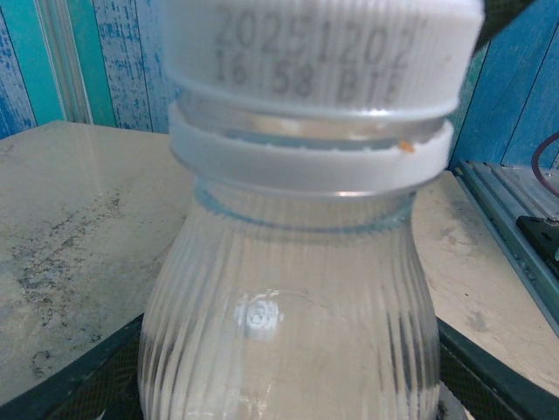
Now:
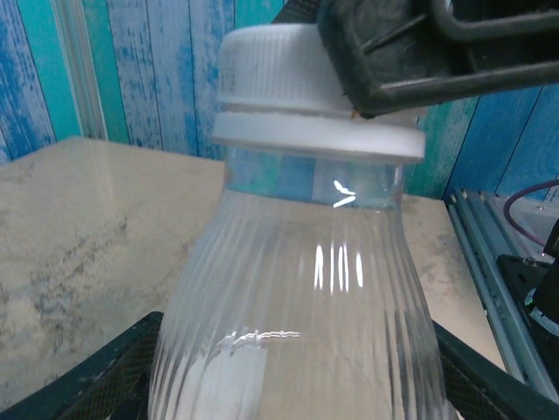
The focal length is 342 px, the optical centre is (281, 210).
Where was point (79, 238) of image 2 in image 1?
[66, 213]
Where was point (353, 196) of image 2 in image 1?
moved
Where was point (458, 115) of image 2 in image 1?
[463, 82]
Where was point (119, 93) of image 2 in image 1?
[104, 74]
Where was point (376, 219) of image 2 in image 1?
moved
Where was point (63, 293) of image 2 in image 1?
[51, 267]
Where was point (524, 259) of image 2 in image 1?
[545, 219]
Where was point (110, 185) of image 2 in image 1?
[99, 163]
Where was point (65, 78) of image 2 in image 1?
[45, 58]
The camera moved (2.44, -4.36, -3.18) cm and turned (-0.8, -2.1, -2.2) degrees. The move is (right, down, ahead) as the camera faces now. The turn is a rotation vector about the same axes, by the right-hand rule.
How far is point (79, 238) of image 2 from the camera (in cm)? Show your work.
Match in image 1: (66, 213)
Lens distortion: small
Without the rotation = (66, 213) rotated by (0.8, 2.1, 2.2) degrees = (83, 200)
Disparity in y = 200 - 238 = -38 px
Pixels from centre = 200 - 210 = -10 px
Depth = (focal length · move down - pixels from centre · move ahead) / disparity = (342 · (-4.36) - (-10) · (-3.18)) / (-38) = (-1491.12 - 31.8) / (-38) = -1522.92 / (-38) = 40.1 cm
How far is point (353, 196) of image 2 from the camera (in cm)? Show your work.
Match in image 1: it moved, so can't triangulate
Depth ≈ 6.6 cm
